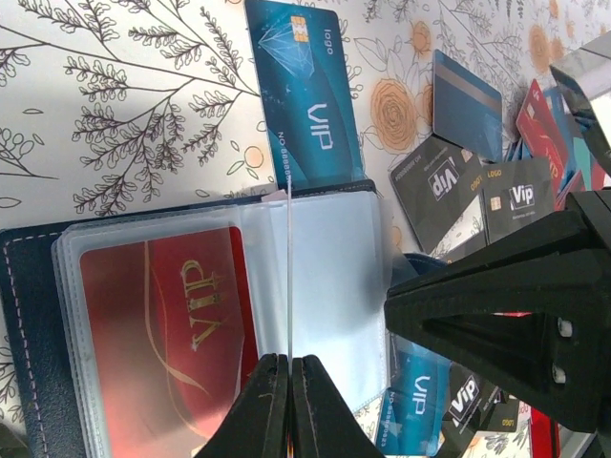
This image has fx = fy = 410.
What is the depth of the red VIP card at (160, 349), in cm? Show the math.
True span ~ 5.2 cm
Opposite edges: (95, 360), (252, 335)
Span in pixels = sqrt((252 - 95)**2 + (360 - 335)**2) = 159 px
Depth = focal length * true span / span in pixels = 410 * 5.2 / 159 = 13.4 cm
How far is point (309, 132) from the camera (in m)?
0.18
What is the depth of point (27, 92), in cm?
11.9
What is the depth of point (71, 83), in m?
0.13
